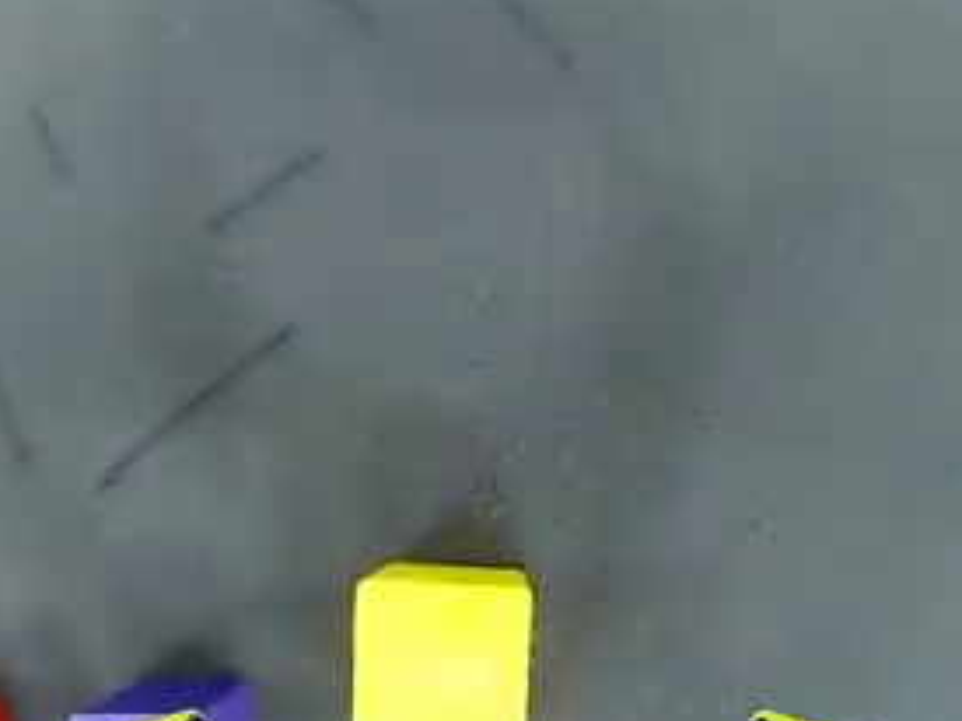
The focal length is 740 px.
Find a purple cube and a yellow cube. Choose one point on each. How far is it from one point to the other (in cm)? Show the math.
Purple cube: at (222, 698), depth: about 13.6 cm
Yellow cube: at (439, 631), depth: about 12.4 cm
Offset in the image plane: about 4.9 cm
Depth offset = 13.6 - 12.4 = 1.2 cm
Total distance = sqrt(offset in the image plane^2 + depth offset^2) = sqrt(4.9^2 + 1.2^2) = 5.0 cm
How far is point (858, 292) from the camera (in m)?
0.159
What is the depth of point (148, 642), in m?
0.153
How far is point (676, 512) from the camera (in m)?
0.156
